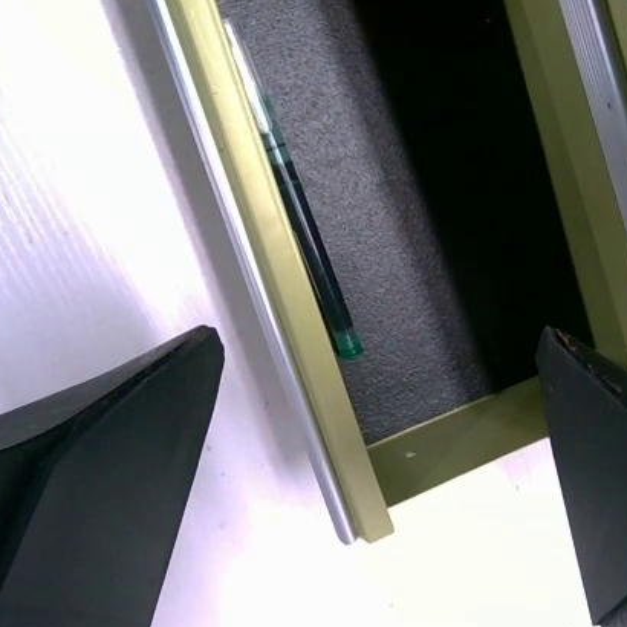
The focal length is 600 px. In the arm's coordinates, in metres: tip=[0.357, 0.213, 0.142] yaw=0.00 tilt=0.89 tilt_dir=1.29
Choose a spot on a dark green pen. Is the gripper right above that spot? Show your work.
Dark green pen: at (331, 298)
Going straight down, the gripper lands at: (333, 320)
Offset right in the image ≈ 0.010 m
Offset up in the image ≈ 0.003 m
Image right, in the arm's axes = (cos(yaw), sin(yaw)) = (cos(0.00), sin(0.00)) = (1.000, 0.000)
Image up, in the arm's axes = (-sin(yaw), cos(yaw)) = (0.000, 1.000)
Move = offset right × image right + offset up × image up = 0.010 × (1.000, 0.000) + 0.003 × (0.000, 1.000) = (0.010, 0.003) m
Target = tip + move = (0.357, 0.213) + (0.010, 0.003) = (0.367, 0.216) m
Distance to move = √(0.010² + 0.003²) = 0.010 m
Lined up (within 0.02 m)? 0.010 < 0.02, so yes
